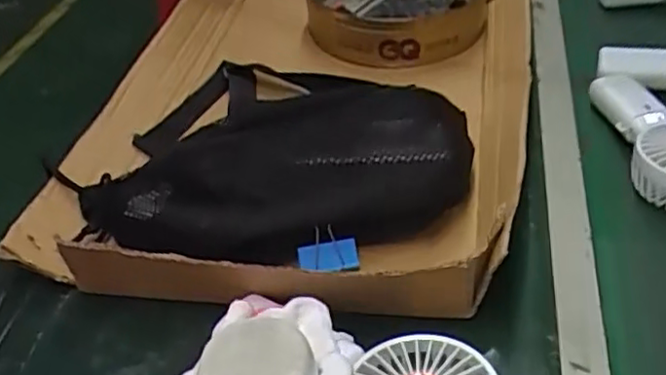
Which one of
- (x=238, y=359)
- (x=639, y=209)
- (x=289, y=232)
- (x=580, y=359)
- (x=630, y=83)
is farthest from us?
(x=630, y=83)

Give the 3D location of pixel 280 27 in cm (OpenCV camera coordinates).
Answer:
(-5.5, -17.4, 76.0)

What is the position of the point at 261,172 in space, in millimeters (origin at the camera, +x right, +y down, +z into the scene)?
(-49, -9, 473)

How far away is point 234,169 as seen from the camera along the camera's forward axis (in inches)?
18.92

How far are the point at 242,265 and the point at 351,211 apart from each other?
0.271 ft

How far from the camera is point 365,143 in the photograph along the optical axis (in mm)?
480

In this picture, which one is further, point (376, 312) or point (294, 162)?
point (294, 162)

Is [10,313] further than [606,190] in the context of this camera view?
No

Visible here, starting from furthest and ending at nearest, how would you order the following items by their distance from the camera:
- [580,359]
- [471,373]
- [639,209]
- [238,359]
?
[639,209] > [580,359] > [471,373] > [238,359]

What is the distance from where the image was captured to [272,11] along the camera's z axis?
30.00 inches

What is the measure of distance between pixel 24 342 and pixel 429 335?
0.858 ft

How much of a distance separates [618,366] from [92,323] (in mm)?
343

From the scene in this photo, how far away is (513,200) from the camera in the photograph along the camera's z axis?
0.438 m

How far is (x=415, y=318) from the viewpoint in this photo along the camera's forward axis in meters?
0.431

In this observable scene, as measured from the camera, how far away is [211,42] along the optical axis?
2.535 feet

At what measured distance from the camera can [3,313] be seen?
45.7 cm

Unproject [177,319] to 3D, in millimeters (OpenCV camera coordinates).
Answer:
(-102, 89, 444)

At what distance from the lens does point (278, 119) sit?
0.490 m

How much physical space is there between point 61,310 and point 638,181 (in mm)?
442

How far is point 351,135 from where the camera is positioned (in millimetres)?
481

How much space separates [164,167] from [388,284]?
19.6cm

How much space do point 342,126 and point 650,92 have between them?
33.2cm

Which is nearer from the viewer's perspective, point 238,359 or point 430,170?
point 238,359
